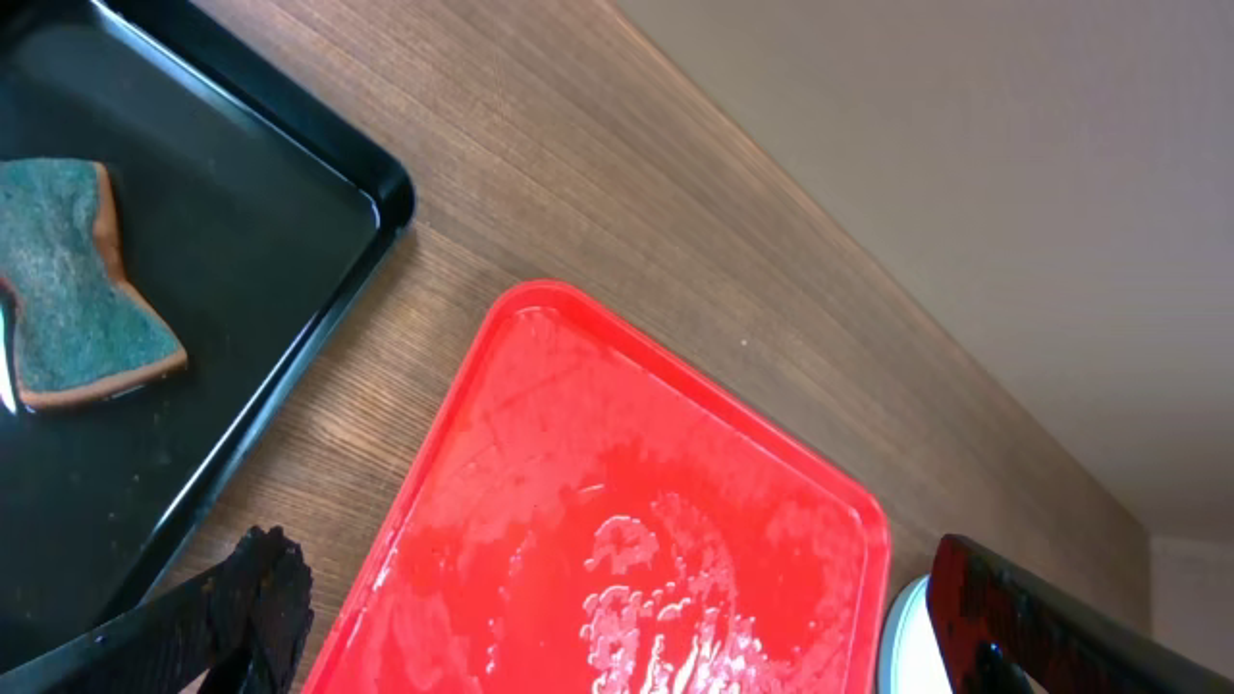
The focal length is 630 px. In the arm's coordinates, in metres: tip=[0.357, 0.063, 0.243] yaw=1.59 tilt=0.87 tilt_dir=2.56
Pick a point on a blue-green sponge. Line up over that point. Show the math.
Blue-green sponge: at (97, 344)
Where the gripper would land: (319, 514)
Error right in the picture ≈ -0.092 m
Error up in the picture ≈ 0.066 m
Picture right, in the arm's axes = (cos(yaw), sin(yaw)) = (cos(1.59), sin(1.59)) = (-0.019, 1.000)
Picture up, in the arm's axes = (-sin(yaw), cos(yaw)) = (-1.000, -0.019)
Move = error right × picture right + error up × picture up = -0.092 × (-0.019, 1.000) + 0.066 × (-1.000, -0.019) = (-0.064, -0.093) m
Target = tip + move = (0.357, 0.063) + (-0.064, -0.093) = (0.293, -0.030) m
Length of the move = √((-0.064)² + (-0.093)²) = 0.113 m
Lined up before moving (within 0.02 m)? 0.113 ≥ 0.02, so no
